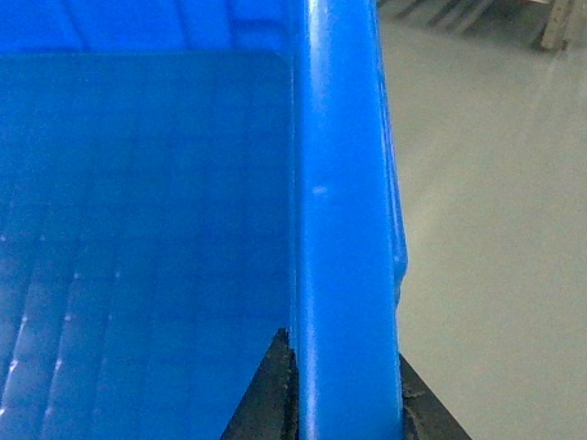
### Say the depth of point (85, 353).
The camera is 23.7 cm from point (85, 353).

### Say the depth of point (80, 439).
The camera is 22.1 cm from point (80, 439).

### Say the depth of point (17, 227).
The camera is 26.7 cm from point (17, 227).

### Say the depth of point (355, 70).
The camera is 10.6 cm from point (355, 70).

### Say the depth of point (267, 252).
The camera is 26.3 cm from point (267, 252).

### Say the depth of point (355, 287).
The camera is 8.8 cm from point (355, 287).

